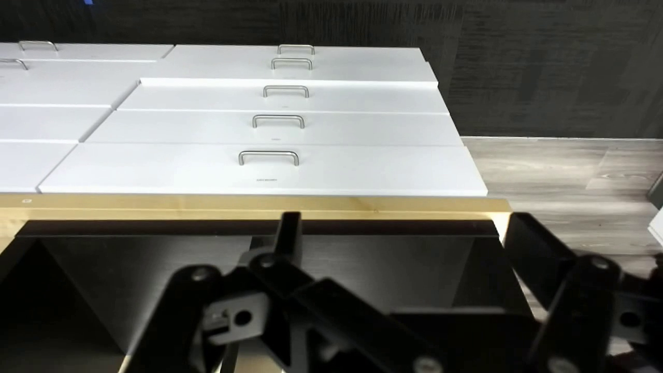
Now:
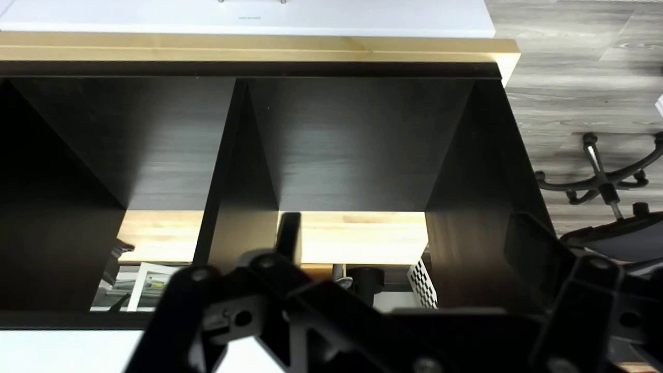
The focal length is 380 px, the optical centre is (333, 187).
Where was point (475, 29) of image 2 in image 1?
[469, 189]
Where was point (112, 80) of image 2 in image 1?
[136, 238]
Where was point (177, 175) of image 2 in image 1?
hidden
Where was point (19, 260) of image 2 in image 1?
out of view
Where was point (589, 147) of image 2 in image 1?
hidden
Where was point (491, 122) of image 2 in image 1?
[495, 281]
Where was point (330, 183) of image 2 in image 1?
hidden
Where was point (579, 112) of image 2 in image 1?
[576, 235]
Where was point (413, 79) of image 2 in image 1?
[417, 237]
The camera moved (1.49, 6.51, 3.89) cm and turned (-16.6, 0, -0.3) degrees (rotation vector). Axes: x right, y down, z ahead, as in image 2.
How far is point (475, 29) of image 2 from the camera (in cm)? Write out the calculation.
Match in image 1: (469, 189)
Lens distortion: small
Without the rotation = (469, 189) rotated by (16.6, 0, 0.3) degrees = (475, 77)
Shift in y = 77 - 29 = 48 px
Pixels from centre = 77 - 187 = -110 px
Depth = (focal length × move down - pixels from centre × move ahead) / shift = (380 × 6.51 - (-110) × 3.89) / 48 = (2473.8 - (-427.9)) / 48 = 2901.7 / 48 = 60.5 cm
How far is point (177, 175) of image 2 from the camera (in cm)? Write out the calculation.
Match in image 1: hidden, so can't triangulate
Estimated depth ≈ 78.0 cm
